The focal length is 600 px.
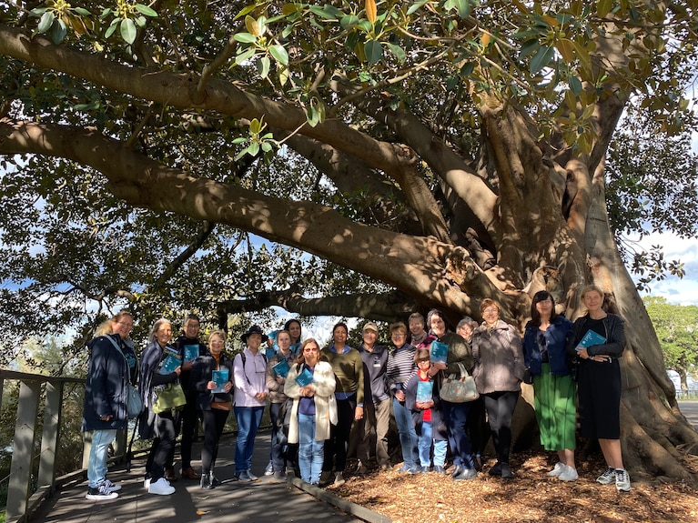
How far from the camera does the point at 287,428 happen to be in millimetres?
6575

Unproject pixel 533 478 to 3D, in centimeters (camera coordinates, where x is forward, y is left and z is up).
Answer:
(583, -177, -209)

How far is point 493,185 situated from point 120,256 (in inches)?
264

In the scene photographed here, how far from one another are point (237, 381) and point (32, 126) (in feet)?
13.4

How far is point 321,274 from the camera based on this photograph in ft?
41.1

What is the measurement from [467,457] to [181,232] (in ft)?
26.4

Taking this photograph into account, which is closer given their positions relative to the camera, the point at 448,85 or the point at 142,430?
the point at 448,85

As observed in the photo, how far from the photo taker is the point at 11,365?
41.4 feet

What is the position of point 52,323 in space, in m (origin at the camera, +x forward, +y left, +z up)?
(12.68, 6.33, -1.32)

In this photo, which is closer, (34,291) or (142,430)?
(142,430)

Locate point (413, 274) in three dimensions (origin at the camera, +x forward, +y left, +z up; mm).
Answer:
(7382, -789, -156)

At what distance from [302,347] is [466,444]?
1929 mm

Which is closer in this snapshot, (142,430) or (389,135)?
(142,430)

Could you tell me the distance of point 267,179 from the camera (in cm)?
1258

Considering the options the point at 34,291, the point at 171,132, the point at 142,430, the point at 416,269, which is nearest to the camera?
the point at 142,430

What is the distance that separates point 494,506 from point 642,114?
9.26 metres

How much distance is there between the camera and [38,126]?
7390 millimetres

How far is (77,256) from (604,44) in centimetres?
1044

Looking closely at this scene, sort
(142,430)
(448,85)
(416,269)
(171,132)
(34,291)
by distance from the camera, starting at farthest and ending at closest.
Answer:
1. (34,291)
2. (171,132)
3. (416,269)
4. (142,430)
5. (448,85)

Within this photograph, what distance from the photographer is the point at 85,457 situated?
22.9 ft

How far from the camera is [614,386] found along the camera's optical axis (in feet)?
18.1

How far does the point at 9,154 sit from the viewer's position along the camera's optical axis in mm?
7558

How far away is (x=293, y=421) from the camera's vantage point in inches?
243
